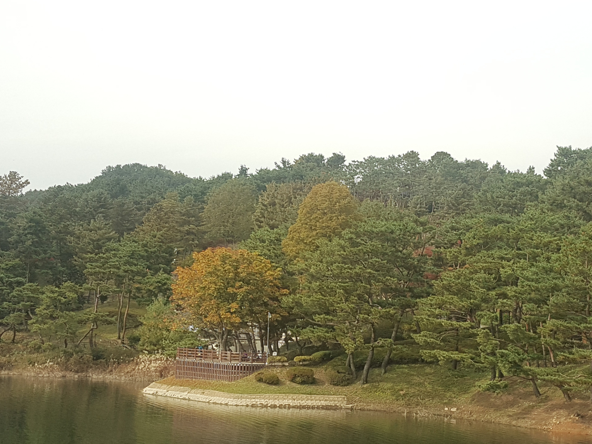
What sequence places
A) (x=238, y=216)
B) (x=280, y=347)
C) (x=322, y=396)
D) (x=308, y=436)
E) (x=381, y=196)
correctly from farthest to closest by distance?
(x=381, y=196) → (x=238, y=216) → (x=280, y=347) → (x=322, y=396) → (x=308, y=436)

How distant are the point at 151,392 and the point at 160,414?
6512 millimetres

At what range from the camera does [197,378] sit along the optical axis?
41.9 meters

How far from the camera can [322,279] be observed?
144 ft

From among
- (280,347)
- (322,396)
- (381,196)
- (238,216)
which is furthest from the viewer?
(381,196)

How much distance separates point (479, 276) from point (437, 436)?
9193 millimetres

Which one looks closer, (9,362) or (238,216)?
(9,362)

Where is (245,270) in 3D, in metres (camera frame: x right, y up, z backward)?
(-2.57, -2.55, -44.09)

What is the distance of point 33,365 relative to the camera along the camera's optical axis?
47526 millimetres

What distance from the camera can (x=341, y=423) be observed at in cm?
3371

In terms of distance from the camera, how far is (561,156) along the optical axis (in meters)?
71.2

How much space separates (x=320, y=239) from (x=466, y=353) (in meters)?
12.3

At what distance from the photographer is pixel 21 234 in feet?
188

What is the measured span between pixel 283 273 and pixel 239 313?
4.40 metres

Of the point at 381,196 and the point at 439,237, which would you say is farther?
the point at 381,196

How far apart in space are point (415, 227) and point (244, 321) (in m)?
10.2

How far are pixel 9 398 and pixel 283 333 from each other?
49.9 ft

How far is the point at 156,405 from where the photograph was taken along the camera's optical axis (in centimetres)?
3742

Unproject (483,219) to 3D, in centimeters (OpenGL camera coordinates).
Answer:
(937, 8, -4190)

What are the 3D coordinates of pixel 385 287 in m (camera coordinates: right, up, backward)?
(4.50, -3.35, -42.26)

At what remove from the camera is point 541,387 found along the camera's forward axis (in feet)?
120

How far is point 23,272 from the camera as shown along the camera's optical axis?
55060 mm

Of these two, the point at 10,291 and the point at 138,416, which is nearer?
the point at 138,416
